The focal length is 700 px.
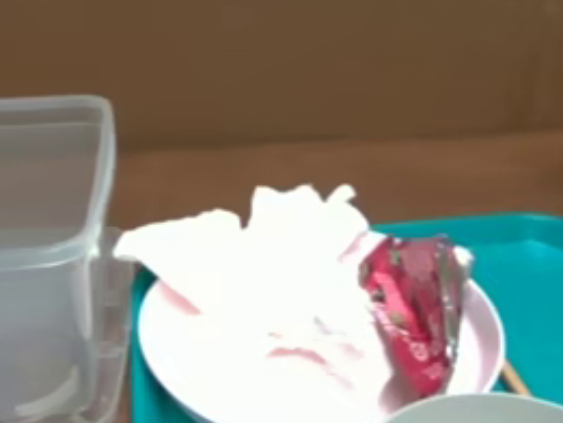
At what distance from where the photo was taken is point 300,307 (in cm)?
37.6

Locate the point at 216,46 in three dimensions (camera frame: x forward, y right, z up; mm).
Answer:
(576, -54, 136)

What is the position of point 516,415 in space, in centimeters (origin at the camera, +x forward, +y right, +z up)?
(28.2, 9.1, -8.0)

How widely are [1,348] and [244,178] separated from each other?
11.99 inches

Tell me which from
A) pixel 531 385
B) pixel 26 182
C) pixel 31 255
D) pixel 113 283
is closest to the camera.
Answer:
pixel 31 255

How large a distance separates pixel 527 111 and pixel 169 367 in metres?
0.445

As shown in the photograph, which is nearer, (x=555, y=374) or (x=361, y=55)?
(x=555, y=374)

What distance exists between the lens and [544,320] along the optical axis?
0.408 metres

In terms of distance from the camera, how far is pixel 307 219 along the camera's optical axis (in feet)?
1.408

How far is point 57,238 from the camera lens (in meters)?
0.453

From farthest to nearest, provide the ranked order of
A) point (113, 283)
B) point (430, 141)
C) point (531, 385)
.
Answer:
point (430, 141)
point (113, 283)
point (531, 385)

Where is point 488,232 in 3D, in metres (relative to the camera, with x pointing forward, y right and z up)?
(0.477, 0.136, -0.014)

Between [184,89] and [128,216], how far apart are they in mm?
141

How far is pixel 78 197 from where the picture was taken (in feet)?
1.463

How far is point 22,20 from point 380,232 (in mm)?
326

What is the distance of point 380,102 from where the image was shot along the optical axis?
0.622 m

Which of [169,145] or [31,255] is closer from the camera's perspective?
[31,255]

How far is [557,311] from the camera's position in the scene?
41.4cm

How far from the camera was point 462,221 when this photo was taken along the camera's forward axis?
47.4 centimetres

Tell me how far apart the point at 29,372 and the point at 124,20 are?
1.117ft

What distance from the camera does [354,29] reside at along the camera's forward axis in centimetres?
58.7

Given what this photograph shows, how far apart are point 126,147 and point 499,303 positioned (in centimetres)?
34.0

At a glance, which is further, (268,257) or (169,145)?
(169,145)
